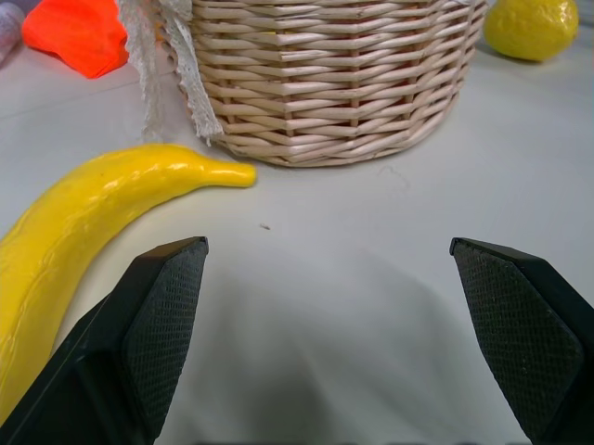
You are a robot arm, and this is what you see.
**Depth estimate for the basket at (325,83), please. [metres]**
0.179 m

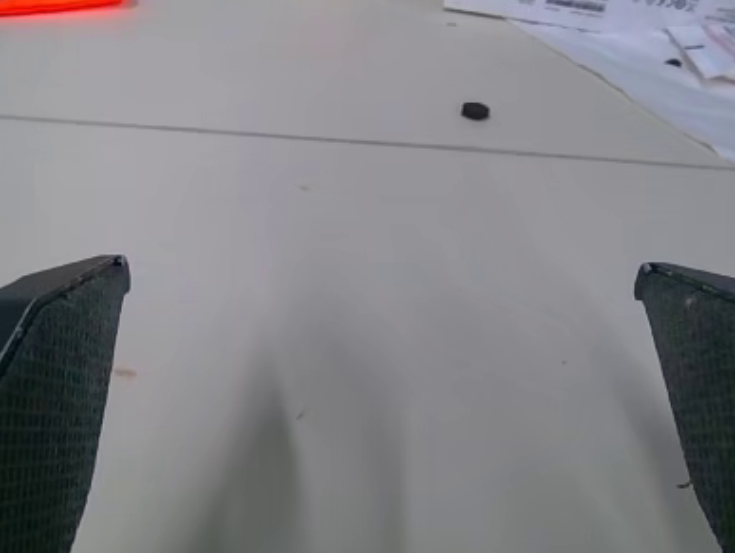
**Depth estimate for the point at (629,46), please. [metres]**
0.376 m

